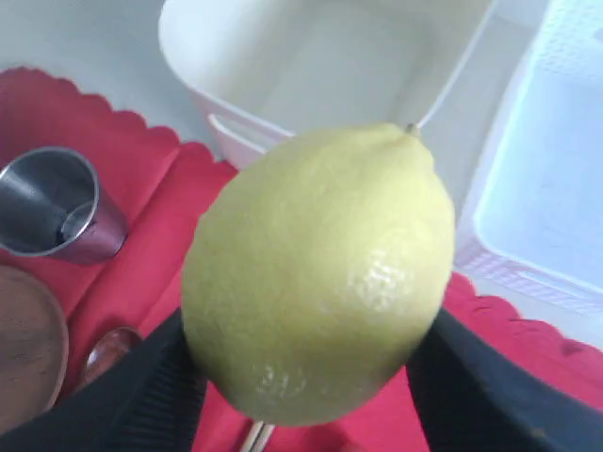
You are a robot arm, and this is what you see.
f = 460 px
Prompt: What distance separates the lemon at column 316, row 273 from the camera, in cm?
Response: About 9 centimetres

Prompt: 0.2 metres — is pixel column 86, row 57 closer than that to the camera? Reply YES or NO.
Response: NO

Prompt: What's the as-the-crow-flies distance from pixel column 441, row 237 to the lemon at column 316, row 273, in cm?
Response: About 3 centimetres

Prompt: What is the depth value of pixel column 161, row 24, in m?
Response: About 0.28 metres

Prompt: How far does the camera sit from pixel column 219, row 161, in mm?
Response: About 411 millimetres

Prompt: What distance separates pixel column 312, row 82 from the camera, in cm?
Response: About 43 centimetres

